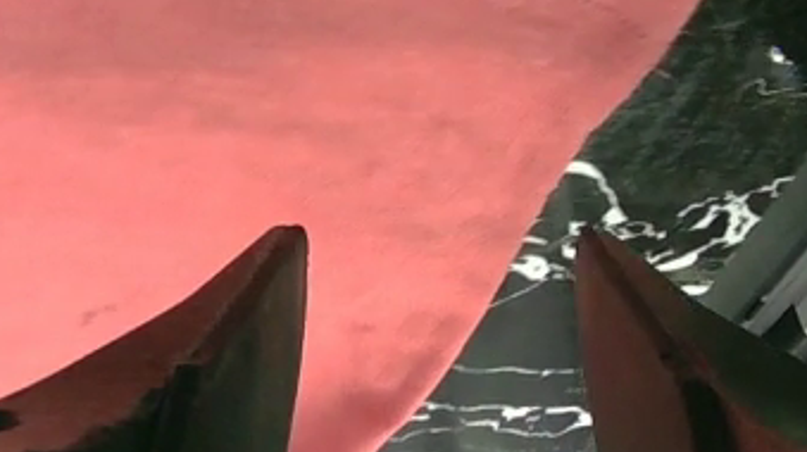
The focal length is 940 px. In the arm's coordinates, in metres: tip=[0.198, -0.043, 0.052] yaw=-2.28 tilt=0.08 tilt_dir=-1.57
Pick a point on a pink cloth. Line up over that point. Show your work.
Pink cloth: at (41, 32)
Spot straight below the gripper: (426, 63)
Gap right in the image ~ -0.068 m
Gap up in the image ~ 0.014 m
Image right, in the arm's axes = (cos(yaw), sin(yaw)) = (cos(-2.28), sin(-2.28)) = (-0.651, -0.759)
Image up, in the arm's axes = (-sin(yaw), cos(yaw)) = (0.759, -0.651)
Move = gap right * image right + gap up * image up = -0.068 * (-0.651, -0.759) + 0.014 * (0.759, -0.651) = (0.055, 0.042) m
Target = tip + move = (0.198, -0.043) + (0.055, 0.042) = (0.253, -0.001) m
Length of the move = sqrt(0.055**2 + 0.042**2) = 0.069 m
Lined up already (within 0.02 m)? 0.069 >= 0.02, so no
